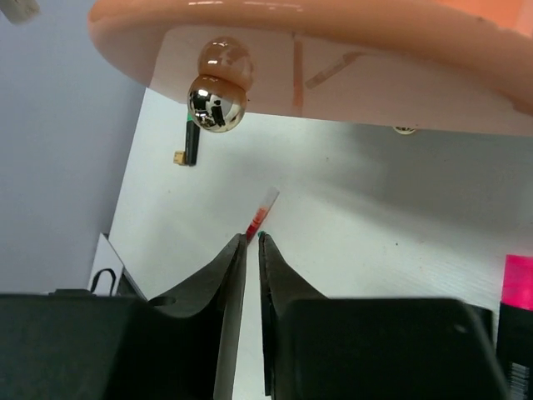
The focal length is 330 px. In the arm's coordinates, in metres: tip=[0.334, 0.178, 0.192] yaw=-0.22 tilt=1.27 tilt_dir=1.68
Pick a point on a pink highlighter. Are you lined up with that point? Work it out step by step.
Pink highlighter: at (515, 325)
Going straight down, the gripper lands at: (415, 260)
Gap right in the picture ≈ 0.064 m
Gap up in the picture ≈ -0.044 m
Picture right, in the arm's axes = (cos(yaw), sin(yaw)) = (cos(-0.22), sin(-0.22)) = (0.976, -0.218)
Picture up, in the arm's axes = (-sin(yaw), cos(yaw)) = (0.218, 0.976)
Move = gap right * picture right + gap up * picture up = 0.064 * (0.976, -0.218) + (-0.044) * (0.218, 0.976) = (0.053, -0.057) m
Goal = tip + move = (0.334, 0.178) + (0.053, -0.057) = (0.387, 0.121) m
Length of the move = sqrt(0.053^2 + (-0.057)^2) = 0.078 m
Lined up (within 0.02 m)? 0.078 >= 0.02, so no
